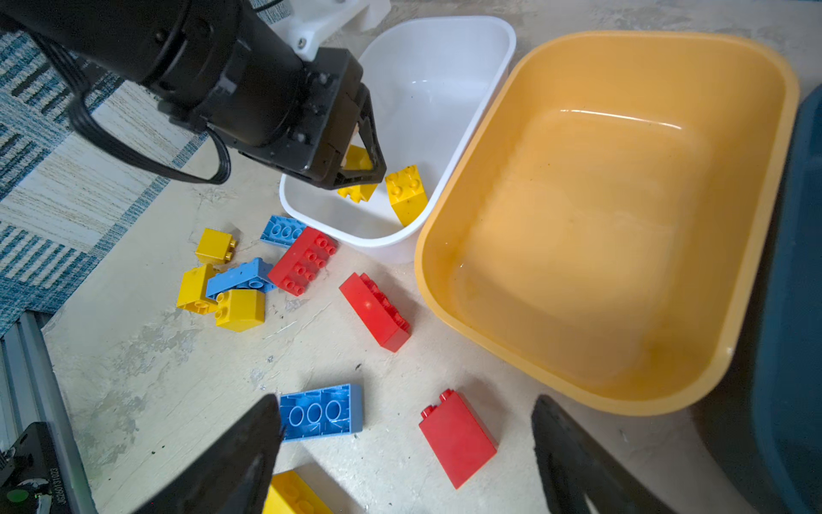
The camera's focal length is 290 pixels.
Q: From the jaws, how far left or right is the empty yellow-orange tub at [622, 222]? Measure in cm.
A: 16.8 cm to the right
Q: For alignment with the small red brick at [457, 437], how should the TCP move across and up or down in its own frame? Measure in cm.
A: 3.1 cm to the right; 8.8 cm down
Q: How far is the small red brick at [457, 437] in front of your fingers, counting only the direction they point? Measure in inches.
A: approx. 2.0 in
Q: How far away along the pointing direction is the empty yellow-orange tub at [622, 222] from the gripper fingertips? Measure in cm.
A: approx. 15.1 cm
